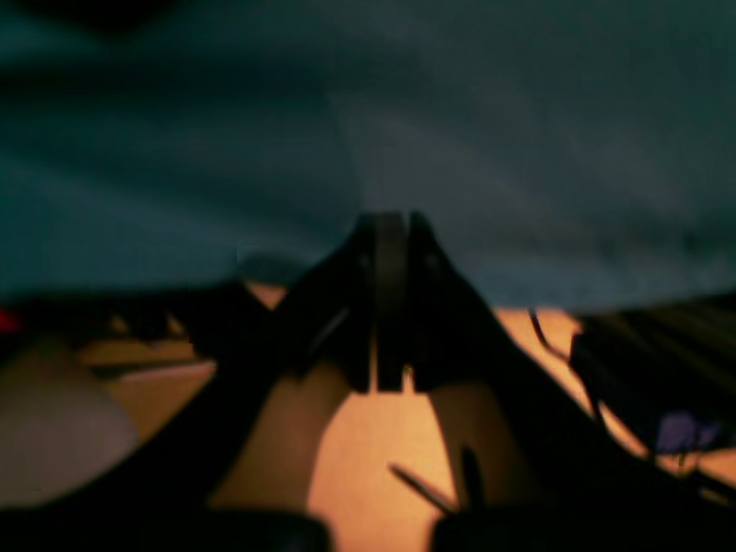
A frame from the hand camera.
depth of point (331, 230)
[A] 0.14 m [B] 0.29 m

[A] 0.14 m

Checking: how far is point (331, 230) from point (401, 105)?
[A] 0.02 m [B] 0.04 m

[B] 0.04 m

What's the length of the vector from point (403, 115) to point (731, 241)?
[A] 0.07 m [B] 0.13 m

[B] 0.13 m

Point (731, 241) is how far from the camera?
[A] 0.29 m [B] 0.60 m [C] 0.07 m [D] 0.14 m

[D] 0.14 m

How far apart, point to point, are point (656, 93) and point (137, 143)?
[A] 0.16 m [B] 0.08 m

[A] 0.16 m

i need the depth for point (159, 108)
[A] 0.08 m [B] 0.31 m [C] 0.20 m [D] 0.13 m

[D] 0.13 m

So how far away from us is point (403, 115) in this picture?
[A] 0.02 m [B] 0.04 m [C] 0.13 m [D] 0.07 m

[C] 0.13 m

What is the depth value of point (656, 93)?
[A] 0.08 m [B] 0.13 m [C] 0.31 m [D] 0.20 m

[B] 0.13 m

